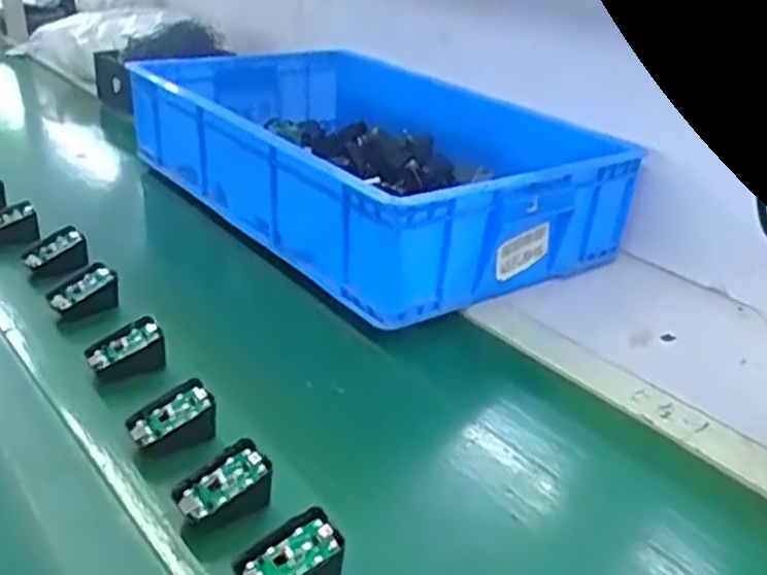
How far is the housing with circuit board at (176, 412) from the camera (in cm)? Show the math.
Endpoints: (135, 444), (214, 397)
Real size ≈ 7.4 cm
Size in the image = √((214 − 135)² + (444 − 397)²) = 92 px
Focal length ≈ 780 px
Depth = focal length × real size ÷ size in the image = 780 × 7.4 ÷ 92 = 62.7 cm
